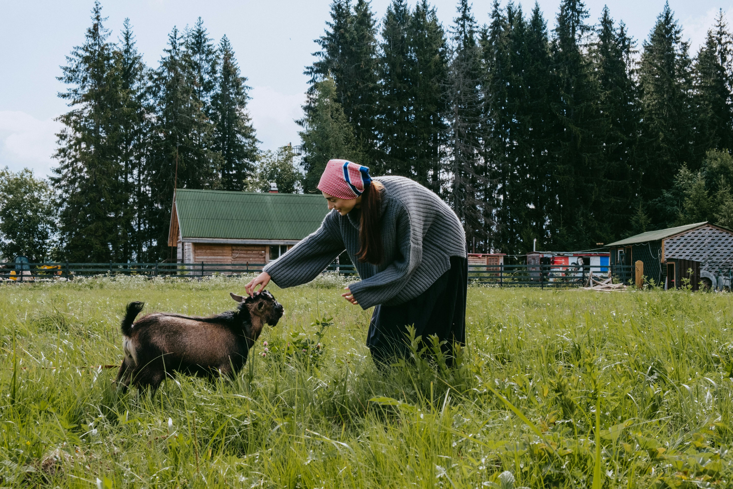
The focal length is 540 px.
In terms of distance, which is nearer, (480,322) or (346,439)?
(346,439)

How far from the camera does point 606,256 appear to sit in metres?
34.0

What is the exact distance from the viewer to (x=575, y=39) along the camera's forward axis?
45.8 metres

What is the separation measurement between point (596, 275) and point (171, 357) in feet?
88.0

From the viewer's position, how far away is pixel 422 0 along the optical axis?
48.2 m

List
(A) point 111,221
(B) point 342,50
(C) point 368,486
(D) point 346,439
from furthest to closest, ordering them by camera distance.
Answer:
(B) point 342,50 > (A) point 111,221 > (D) point 346,439 > (C) point 368,486

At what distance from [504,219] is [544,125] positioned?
8.53m

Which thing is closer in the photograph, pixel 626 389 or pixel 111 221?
pixel 626 389

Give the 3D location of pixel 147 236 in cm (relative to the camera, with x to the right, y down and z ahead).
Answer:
(-1728, -67, 4241)

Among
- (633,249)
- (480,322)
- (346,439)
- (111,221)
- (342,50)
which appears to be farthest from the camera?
(342,50)

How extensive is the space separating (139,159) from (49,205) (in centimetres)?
978

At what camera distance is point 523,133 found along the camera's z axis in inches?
1752

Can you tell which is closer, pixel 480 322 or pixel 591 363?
pixel 591 363

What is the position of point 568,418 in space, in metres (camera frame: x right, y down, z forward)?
(0.92, 0.80, 2.46)

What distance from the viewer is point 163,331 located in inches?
132

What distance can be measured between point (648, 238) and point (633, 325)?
1039 inches

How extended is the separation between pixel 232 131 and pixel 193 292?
33.8 m

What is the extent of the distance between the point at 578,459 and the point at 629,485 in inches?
8.2

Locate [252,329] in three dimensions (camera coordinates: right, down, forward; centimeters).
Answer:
(-84, 63, 399)

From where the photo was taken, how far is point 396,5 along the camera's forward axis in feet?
158

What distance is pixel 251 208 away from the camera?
3400cm

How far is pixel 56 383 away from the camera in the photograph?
331cm

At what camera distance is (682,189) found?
134 feet
